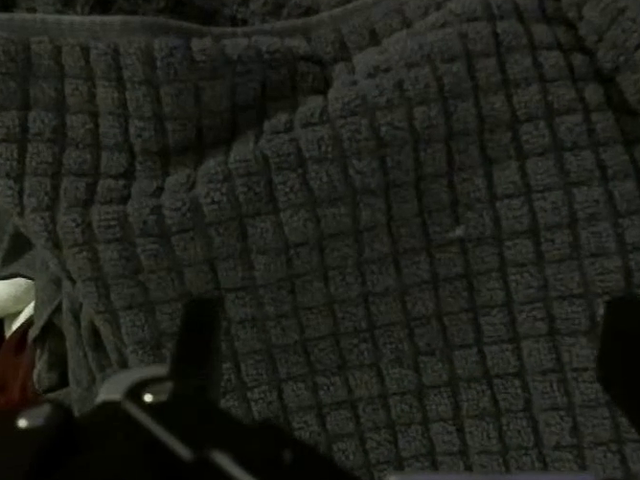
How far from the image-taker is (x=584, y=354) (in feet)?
0.77

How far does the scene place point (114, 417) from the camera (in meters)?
0.11

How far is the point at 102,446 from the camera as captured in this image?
11.0 centimetres

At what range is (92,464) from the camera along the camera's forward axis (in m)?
0.11

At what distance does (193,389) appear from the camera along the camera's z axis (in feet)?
0.38

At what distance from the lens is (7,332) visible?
43.4 centimetres

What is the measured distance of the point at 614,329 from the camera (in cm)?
15.7

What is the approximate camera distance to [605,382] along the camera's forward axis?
0.16 metres

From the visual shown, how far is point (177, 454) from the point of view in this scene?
0.10 meters
